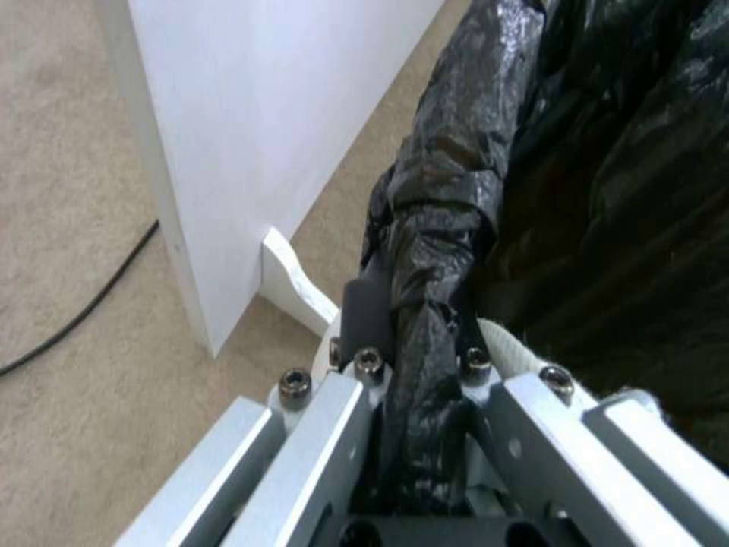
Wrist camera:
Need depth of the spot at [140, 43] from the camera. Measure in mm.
185 millimeters
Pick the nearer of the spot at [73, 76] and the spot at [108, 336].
The spot at [108, 336]
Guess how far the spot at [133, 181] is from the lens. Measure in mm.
576 millimeters
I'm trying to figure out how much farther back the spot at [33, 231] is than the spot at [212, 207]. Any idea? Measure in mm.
191 millimeters
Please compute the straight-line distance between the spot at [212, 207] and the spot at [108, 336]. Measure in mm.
275 millimeters
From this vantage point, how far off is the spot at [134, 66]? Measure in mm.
194 millimeters
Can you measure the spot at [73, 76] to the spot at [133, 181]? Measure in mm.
204 millimeters
